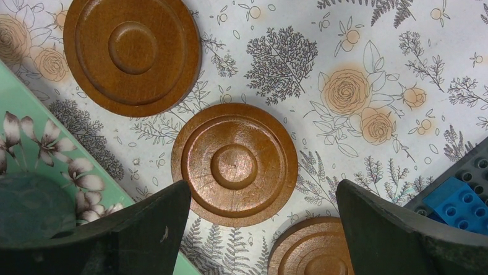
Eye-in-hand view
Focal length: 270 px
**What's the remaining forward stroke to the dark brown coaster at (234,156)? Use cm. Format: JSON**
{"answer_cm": 6.4}

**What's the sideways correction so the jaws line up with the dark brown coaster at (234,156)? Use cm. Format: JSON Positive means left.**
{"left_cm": 2.6}

